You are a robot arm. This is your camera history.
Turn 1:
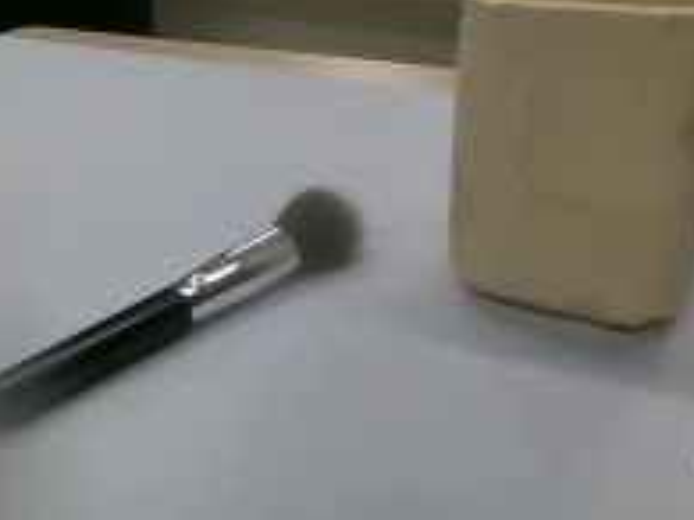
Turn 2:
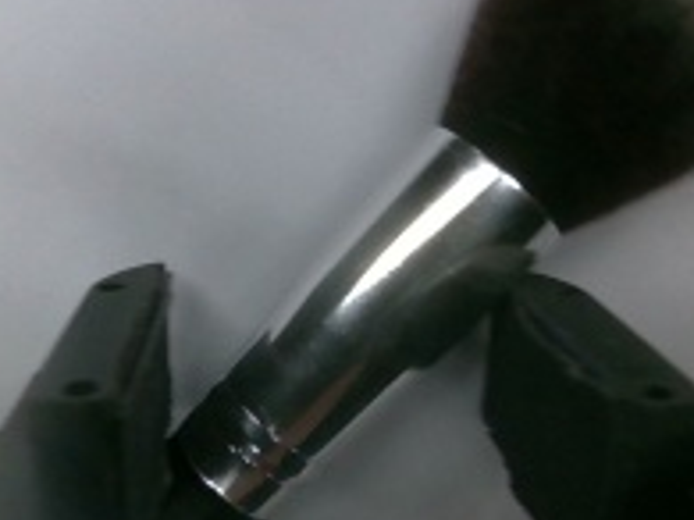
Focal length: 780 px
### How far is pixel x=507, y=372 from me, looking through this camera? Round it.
8 centimeters

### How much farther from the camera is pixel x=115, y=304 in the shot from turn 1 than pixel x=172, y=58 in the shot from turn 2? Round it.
19 centimeters

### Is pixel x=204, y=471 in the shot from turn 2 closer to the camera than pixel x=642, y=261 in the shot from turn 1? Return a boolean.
true

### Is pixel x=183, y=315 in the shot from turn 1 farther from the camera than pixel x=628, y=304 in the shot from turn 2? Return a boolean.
true

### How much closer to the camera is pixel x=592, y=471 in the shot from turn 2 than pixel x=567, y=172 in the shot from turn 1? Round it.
18 centimeters

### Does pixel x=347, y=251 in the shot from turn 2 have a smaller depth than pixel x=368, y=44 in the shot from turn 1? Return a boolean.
true

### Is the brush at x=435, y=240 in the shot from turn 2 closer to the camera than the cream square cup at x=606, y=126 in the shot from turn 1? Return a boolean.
true

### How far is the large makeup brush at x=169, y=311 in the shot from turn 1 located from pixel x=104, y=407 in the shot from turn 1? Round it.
4 centimeters

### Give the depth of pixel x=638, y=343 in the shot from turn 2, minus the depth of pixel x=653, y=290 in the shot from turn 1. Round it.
-18 centimeters

